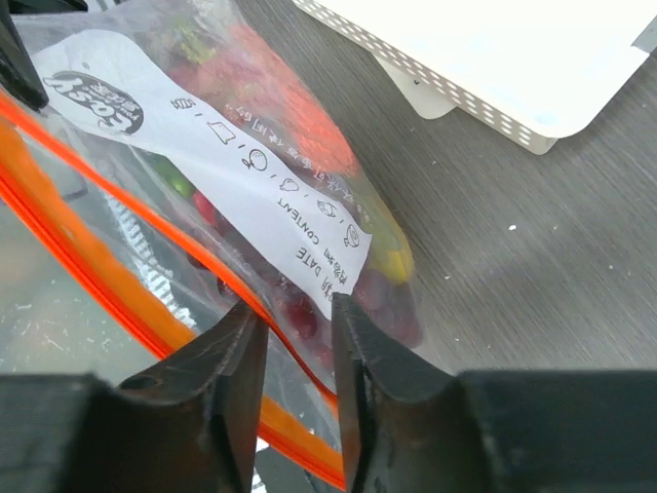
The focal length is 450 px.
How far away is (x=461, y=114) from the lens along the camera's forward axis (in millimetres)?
368

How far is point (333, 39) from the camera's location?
0.41 m

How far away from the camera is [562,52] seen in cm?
34.2

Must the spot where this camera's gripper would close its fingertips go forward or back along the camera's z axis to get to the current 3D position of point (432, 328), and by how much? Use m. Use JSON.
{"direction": "forward", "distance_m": 0.216}

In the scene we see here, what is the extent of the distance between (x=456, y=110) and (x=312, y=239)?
262mm

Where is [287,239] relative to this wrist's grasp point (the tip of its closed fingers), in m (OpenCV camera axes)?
(-0.003, -0.020, 0.003)

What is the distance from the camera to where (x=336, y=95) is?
0.41 m

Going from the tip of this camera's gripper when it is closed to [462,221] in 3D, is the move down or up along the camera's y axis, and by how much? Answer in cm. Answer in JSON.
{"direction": "up", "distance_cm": 3.8}

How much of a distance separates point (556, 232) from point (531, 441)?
1.130 feet

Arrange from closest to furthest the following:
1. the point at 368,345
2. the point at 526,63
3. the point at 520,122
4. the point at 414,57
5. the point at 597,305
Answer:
the point at 368,345 → the point at 520,122 → the point at 414,57 → the point at 597,305 → the point at 526,63

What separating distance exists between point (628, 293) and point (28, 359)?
0.63 metres

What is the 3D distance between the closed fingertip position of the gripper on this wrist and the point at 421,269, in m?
0.24

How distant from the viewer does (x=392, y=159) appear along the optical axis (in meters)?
0.39

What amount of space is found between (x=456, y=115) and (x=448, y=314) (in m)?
0.16

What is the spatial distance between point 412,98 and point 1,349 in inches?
22.91

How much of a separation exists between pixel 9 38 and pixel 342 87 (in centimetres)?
33.8

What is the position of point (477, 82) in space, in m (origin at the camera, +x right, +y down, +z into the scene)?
(0.120, -0.132, 0.362)

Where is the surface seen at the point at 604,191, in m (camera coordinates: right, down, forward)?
(0.199, -0.040, 0.329)

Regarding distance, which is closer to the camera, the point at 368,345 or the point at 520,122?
the point at 368,345

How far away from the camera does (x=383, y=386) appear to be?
0.07 meters

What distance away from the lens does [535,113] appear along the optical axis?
1.132 feet

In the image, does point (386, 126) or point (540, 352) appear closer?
point (540, 352)

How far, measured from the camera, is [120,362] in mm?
475

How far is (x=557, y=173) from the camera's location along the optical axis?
0.34 meters

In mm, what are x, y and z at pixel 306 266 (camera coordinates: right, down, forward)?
(-8, 7, 154)

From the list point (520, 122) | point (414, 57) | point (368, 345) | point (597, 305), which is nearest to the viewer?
point (368, 345)

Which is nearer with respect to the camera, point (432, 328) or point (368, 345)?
point (368, 345)
